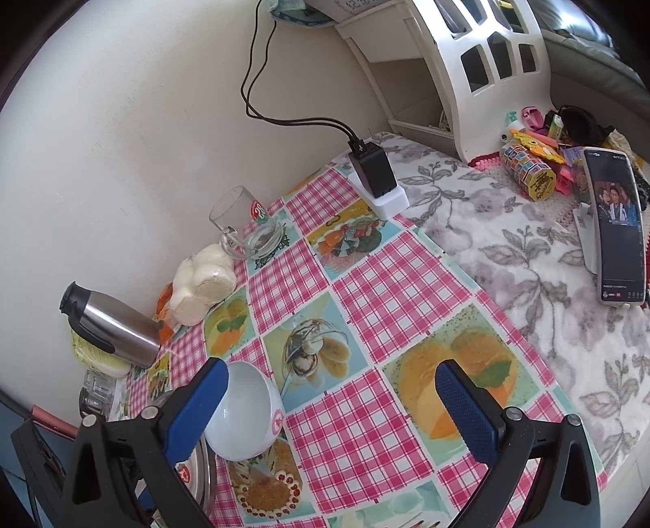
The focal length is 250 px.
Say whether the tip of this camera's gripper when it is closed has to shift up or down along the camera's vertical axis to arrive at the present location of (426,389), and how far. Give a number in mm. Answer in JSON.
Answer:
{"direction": "down", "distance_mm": 60}

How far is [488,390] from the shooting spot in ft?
0.585

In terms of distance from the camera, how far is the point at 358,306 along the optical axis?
0.957 ft

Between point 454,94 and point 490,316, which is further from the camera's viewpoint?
point 454,94

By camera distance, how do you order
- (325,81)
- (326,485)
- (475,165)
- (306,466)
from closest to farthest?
1. (326,485)
2. (306,466)
3. (475,165)
4. (325,81)

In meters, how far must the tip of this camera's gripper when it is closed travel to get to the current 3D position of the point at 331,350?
0.155

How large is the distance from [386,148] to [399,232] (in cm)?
24.7

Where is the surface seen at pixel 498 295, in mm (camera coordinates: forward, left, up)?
(215, -174, -9)

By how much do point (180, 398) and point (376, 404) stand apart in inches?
7.73

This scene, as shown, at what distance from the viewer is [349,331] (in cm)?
28.1

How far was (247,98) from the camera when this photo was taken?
388 mm

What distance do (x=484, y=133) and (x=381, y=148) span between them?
20.7 cm

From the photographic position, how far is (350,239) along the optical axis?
35.3 cm

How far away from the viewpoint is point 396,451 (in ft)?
0.622

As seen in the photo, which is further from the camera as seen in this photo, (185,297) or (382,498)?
(185,297)

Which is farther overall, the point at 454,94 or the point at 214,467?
the point at 454,94

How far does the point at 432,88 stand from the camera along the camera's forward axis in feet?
1.509

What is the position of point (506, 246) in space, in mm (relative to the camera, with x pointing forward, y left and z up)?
(231, -203, 46)

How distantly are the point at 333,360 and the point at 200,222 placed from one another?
470 mm

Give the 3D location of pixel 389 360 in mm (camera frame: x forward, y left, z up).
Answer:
(241, -61, -75)

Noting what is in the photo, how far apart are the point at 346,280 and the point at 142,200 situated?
19.70 inches

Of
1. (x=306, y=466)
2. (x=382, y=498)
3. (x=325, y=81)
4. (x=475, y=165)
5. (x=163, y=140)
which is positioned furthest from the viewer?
(x=325, y=81)

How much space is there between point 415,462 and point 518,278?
0.211 metres

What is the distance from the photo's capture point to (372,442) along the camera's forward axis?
0.204 m

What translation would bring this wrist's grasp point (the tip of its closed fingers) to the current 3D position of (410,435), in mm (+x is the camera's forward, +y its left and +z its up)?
(63, -74, -100)

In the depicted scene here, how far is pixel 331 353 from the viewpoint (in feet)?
0.914

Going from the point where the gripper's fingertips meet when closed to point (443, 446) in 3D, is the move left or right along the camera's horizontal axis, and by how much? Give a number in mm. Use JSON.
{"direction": "right", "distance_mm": 100}
